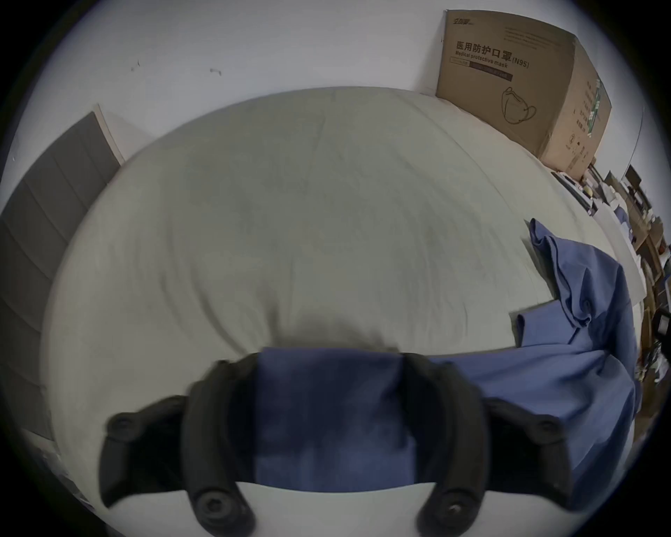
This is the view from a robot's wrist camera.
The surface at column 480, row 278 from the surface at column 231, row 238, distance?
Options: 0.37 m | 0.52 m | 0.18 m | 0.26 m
0.18 m
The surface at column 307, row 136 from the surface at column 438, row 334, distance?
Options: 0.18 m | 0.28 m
0.28 m
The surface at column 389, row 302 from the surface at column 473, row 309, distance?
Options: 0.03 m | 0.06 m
0.06 m
